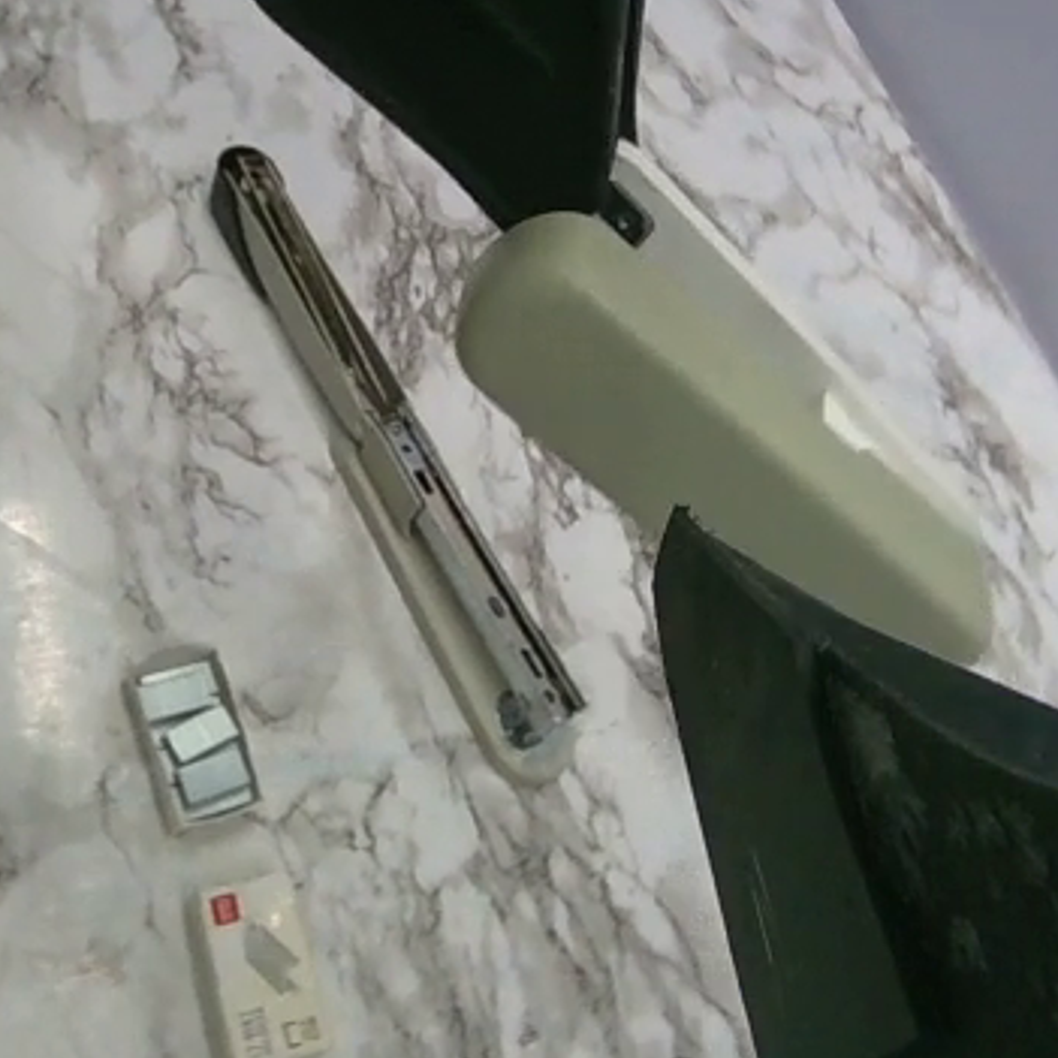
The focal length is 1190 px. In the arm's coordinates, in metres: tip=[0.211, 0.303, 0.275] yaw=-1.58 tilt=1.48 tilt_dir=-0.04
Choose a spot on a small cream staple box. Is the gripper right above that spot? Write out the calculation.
Small cream staple box: pixel (248, 929)
Going straight down, the gripper lands at: (25, 945)
Gap right in the image ≈ 0.064 m
Gap up in the image ≈ 0.005 m
Image right, in the arm's axes = (cos(yaw), sin(yaw)) = (cos(-1.58), sin(-1.58)) = (-0.009, -1.000)
Image up, in the arm's axes = (-sin(yaw), cos(yaw)) = (1.000, -0.009)
Move = gap right * image right + gap up * image up = 0.064 * (-0.009, -1.000) + 0.005 * (1.000, -0.009) = (0.004, -0.064) m
Target = tip + move = (0.211, 0.303) + (0.004, -0.064) = (0.215, 0.239) m
Length of the move = sqrt(0.004^2 + (-0.064)^2) = 0.064 m
Lined up (within 0.02 m)? 0.064 >= 0.02, so no
